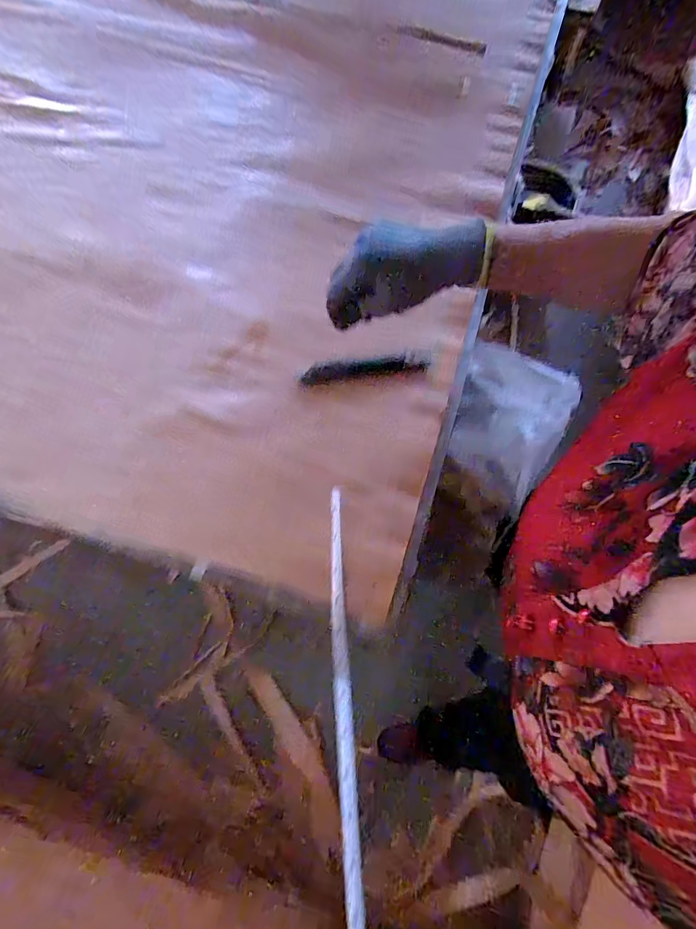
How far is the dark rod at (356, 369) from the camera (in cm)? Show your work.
Opposite edges: (298, 378), (429, 360)
True size ≈ 15.8 cm
Size in the image = sqrt((429 - 298)^2 + (378 - 360)^2) = 132 px
Focal length ≈ 430 px
Distance from the camera = focal length * true size / size in the image = 430 * 15.8 / 132 = 51.5 cm
